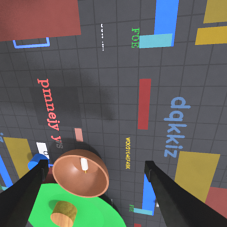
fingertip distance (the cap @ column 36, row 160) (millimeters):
180
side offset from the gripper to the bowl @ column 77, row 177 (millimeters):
left by 34
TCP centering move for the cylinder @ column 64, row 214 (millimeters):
left by 66 / down by 200
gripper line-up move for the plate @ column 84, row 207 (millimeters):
left by 24 / down by 201
